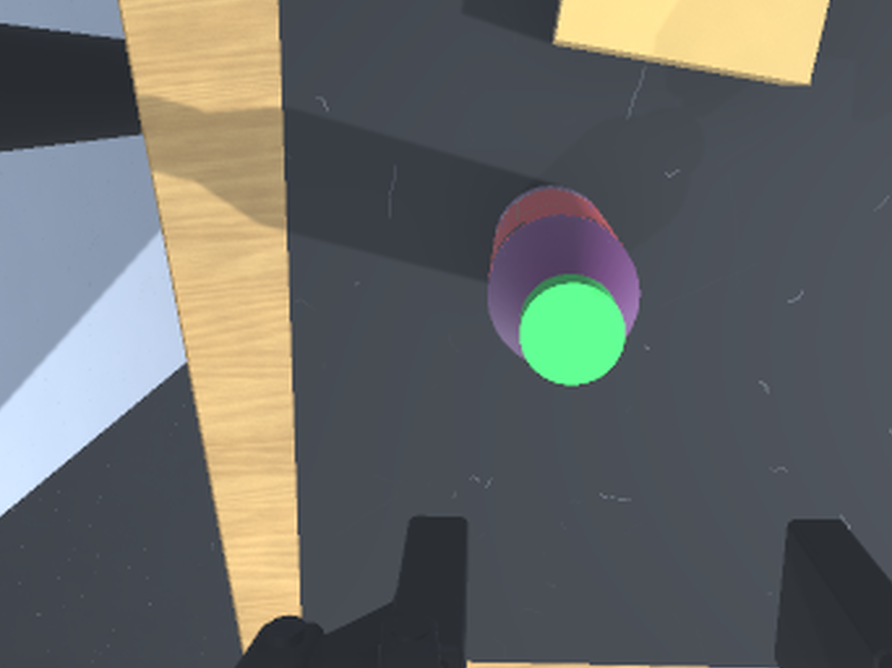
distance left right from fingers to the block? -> 2.3 inches right
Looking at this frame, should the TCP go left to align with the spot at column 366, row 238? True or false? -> True
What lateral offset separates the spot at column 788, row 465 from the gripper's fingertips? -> 4.9 inches right
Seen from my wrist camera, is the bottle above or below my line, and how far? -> 0.7 inches up
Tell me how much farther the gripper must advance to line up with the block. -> Approximately 9.3 inches
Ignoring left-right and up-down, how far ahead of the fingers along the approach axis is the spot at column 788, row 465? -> Approximately 10.6 inches
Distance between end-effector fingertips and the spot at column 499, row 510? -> Approximately 11.9 inches
